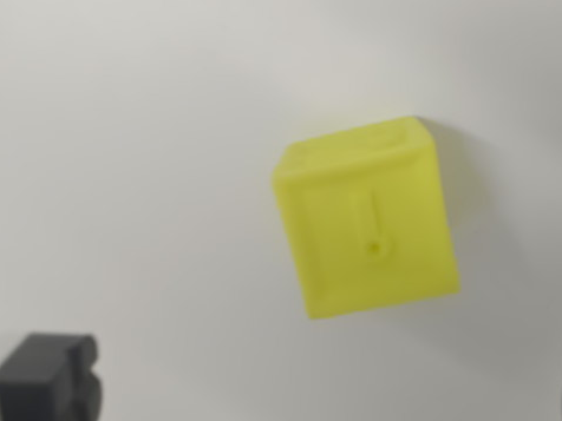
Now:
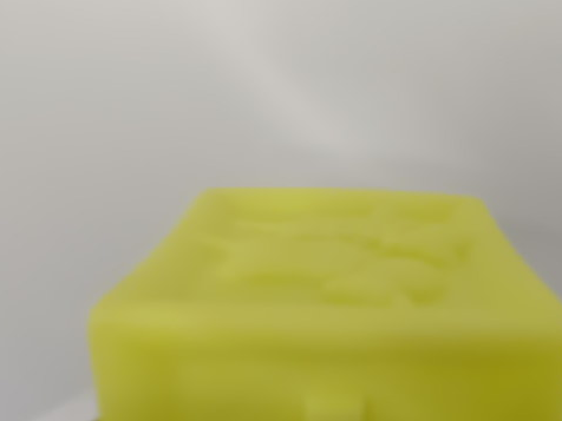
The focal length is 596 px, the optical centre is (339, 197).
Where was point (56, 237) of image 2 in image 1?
[188, 236]
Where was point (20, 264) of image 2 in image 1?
[169, 259]
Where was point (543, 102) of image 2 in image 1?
[475, 64]
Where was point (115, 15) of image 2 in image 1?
[192, 85]
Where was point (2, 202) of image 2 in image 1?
[150, 221]
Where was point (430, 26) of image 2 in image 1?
[388, 37]
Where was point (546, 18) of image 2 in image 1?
[460, 11]
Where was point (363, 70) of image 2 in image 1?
[353, 76]
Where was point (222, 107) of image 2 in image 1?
[271, 124]
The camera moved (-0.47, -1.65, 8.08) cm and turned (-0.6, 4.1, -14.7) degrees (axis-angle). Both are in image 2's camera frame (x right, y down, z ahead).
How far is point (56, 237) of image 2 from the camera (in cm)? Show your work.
Same point in image 1: (188, 236)
Lens distortion: small
With the camera's turn undone = (188, 236) rotated by (0.6, -4.1, 14.7) degrees = (138, 185)
Disparity in x = 138 − 56 = 82 px
Pixels from centre = 138 − 339 = -201 px
Depth = (focal length × move right − pixels from centre × move ahead) ÷ disparity = (596 × (-0.47) − (-201) × 8.08) ÷ 82 = (-280.12 − (-1624.08)) ÷ 82 = 1343.96 ÷ 82 = 16.4 cm
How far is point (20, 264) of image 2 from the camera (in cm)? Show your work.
Same point in image 1: (169, 259)
Lens distortion: small
With the camera's turn undone = (169, 259) rotated by (0.6, -4.1, 14.7) degrees = (113, 202)
Disparity in x = 113 − 20 = 93 px
Pixels from centre = 113 − 339 = -226 px
Depth = (focal length × move right − pixels from centre × move ahead) ÷ disparity = (596 × (-0.47) − (-226) × 8.08) ÷ 93 = (-280.12 − (-1826.08)) ÷ 93 = 1545.96 ÷ 93 = 16.6 cm
